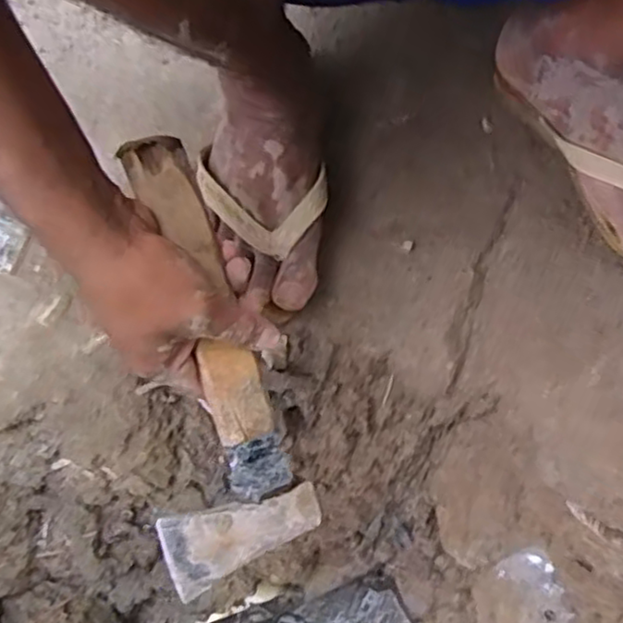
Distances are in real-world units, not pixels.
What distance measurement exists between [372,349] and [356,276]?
0.198 ft

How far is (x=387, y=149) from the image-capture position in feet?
1.892

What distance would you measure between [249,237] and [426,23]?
262 millimetres

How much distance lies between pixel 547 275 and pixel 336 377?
18.7 cm

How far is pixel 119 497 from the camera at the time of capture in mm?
569

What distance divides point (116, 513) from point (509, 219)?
15.92 inches

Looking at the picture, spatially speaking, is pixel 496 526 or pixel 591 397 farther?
pixel 496 526

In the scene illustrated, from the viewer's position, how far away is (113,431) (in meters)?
0.535

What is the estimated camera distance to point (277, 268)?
0.511 m

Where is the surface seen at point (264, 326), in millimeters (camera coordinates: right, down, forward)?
(-28, 9, 423)

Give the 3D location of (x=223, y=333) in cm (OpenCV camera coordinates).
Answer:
(-5.0, 1.3, 40.2)

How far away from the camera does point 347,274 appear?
54.7 centimetres

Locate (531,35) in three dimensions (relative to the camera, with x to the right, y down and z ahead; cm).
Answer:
(17.0, -21.4, 52.2)

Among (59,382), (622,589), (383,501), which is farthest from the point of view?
(383,501)

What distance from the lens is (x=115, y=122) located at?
0.605 meters

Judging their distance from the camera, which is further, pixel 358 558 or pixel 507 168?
pixel 358 558

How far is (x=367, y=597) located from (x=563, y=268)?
0.562 m

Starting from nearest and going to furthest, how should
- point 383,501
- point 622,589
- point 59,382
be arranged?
point 622,589 < point 59,382 < point 383,501

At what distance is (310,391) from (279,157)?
0.615 feet

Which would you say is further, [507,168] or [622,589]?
[507,168]

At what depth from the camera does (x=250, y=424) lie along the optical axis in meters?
0.436

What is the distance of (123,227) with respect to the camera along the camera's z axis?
0.378m

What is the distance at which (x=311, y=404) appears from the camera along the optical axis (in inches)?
22.44
